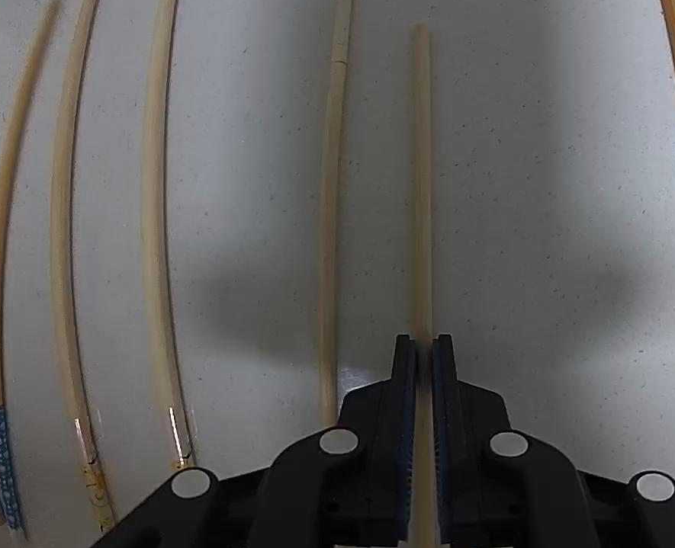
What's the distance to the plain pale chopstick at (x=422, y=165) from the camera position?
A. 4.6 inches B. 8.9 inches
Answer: A
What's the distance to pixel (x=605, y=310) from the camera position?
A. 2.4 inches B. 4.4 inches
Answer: B
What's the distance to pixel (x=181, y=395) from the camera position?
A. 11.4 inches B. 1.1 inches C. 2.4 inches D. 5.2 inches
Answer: D
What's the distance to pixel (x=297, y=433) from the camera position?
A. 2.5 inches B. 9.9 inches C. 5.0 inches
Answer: C
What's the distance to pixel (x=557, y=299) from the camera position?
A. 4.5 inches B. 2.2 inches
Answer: A
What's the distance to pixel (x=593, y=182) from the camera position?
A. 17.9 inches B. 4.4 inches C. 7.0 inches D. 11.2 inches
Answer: B
